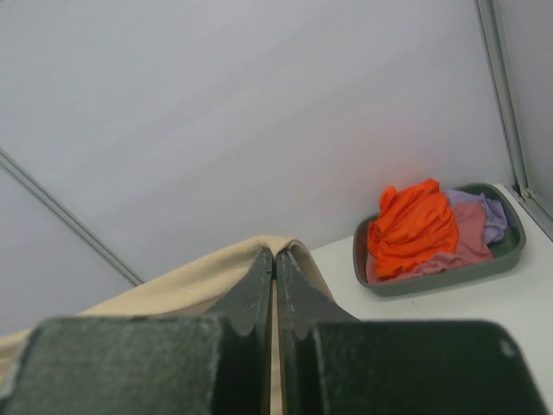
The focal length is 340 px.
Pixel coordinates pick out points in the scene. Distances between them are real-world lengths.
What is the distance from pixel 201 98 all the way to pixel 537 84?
67.6 cm

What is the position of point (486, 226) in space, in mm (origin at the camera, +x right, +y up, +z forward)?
(454, -32, 726)

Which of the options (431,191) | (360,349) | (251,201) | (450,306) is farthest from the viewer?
(251,201)

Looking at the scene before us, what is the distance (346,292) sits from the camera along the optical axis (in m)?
0.852

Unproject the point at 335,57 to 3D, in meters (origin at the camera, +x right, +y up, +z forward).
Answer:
(0.124, 0.330, 0.717)

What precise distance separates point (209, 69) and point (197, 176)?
291 millimetres

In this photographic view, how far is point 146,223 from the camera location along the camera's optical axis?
1.046 meters

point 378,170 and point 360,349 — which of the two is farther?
point 378,170

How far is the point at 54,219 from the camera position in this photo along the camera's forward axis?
1.009 m

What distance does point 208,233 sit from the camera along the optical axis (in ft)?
3.438

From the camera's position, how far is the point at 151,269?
1.170m

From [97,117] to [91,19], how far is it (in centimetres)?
22.3

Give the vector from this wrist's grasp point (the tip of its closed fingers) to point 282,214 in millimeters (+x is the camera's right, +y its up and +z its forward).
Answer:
(14, 10, 832)

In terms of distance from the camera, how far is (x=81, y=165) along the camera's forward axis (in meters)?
0.930

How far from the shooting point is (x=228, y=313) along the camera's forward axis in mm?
78

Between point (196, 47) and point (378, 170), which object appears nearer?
point (196, 47)

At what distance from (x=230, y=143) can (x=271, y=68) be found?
8.34 inches

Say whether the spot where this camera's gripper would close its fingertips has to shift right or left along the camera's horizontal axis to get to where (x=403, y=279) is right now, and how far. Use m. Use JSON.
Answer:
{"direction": "right", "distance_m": 0.267}

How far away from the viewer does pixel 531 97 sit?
2.100 feet

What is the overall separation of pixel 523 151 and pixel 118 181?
1041mm

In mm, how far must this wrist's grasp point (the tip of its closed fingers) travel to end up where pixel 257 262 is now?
29

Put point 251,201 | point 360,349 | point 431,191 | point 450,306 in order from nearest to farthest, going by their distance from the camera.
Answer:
point 360,349 < point 450,306 < point 431,191 < point 251,201

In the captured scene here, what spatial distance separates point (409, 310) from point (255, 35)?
667mm

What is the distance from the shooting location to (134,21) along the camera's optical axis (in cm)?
70.3

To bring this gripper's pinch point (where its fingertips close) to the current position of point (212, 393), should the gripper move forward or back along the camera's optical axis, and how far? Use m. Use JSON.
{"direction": "back", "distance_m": 0.117}

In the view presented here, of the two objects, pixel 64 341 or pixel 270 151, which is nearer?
pixel 64 341

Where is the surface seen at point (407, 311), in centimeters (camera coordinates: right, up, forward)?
(27.9, -21.4, 72.1)
